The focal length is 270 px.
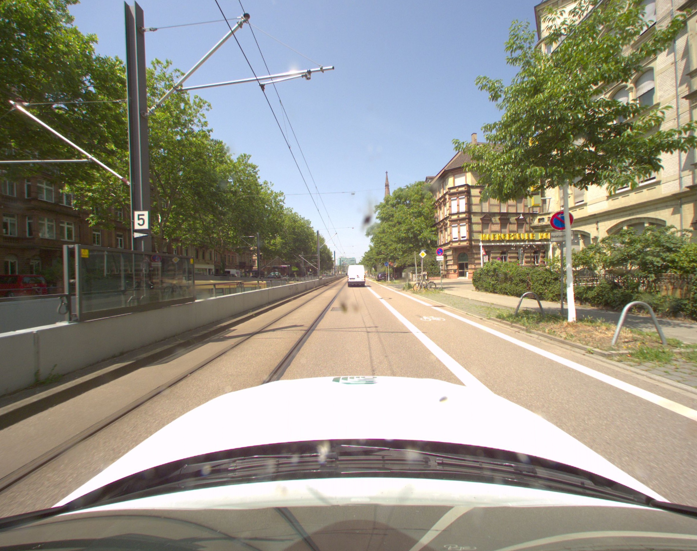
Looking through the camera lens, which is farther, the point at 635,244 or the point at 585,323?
the point at 635,244

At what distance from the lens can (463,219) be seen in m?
36.9

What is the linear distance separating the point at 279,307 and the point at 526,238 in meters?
16.9

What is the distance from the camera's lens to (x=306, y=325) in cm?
826

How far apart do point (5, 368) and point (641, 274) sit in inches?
540

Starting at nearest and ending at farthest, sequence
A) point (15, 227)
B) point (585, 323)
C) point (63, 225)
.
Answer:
point (585, 323) → point (15, 227) → point (63, 225)

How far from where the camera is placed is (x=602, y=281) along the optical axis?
30.9ft

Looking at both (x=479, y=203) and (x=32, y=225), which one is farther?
(x=32, y=225)

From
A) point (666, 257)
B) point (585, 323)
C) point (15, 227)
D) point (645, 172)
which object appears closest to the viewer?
point (645, 172)

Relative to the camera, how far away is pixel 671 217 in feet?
39.9

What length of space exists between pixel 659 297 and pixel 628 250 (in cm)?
157

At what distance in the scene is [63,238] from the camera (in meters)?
30.5

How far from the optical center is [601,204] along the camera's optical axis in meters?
15.6

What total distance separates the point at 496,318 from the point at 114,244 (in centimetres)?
4669

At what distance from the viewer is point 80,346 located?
4.29m

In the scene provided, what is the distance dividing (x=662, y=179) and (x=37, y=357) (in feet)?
69.8

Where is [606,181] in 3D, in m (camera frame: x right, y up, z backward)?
(5.21, 1.86, -5.45)

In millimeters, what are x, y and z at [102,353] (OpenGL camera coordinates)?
(-4127, -1285, -4638)

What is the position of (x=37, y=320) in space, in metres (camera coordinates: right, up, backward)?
(-11.97, -1.69, -10.65)

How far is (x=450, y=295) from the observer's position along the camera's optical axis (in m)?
17.3

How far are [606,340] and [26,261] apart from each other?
4241cm

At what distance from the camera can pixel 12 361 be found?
343cm
